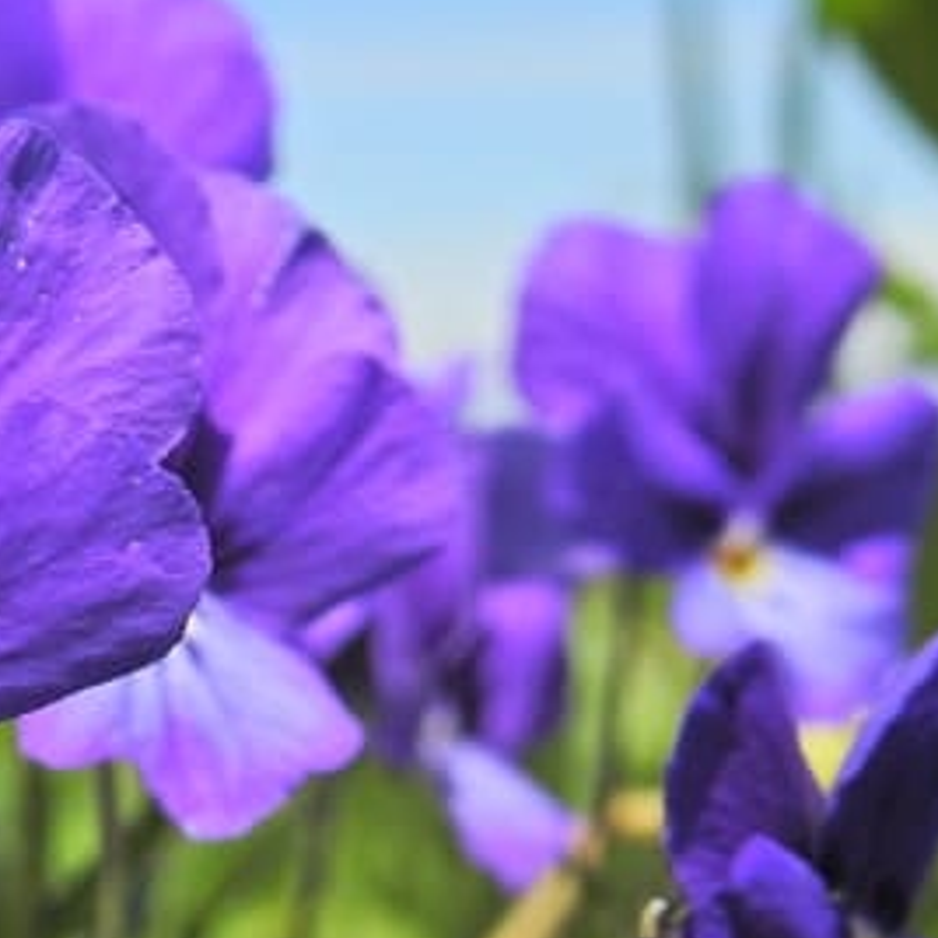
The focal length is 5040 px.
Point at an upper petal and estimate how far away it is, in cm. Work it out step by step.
Pixel: (8, 439)
Endpoints: (1, 719), (22, 131)
Size in pixels = √((22 - 1)² + (719 - 131)²) = 588 px
Actual size ≈ 2.2 cm
Depth = focal length × actual size / size in pixels = 5040 × 2.2 / 588 = 18.9 cm
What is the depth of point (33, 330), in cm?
18.7
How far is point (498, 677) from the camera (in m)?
0.260
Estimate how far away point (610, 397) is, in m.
0.250
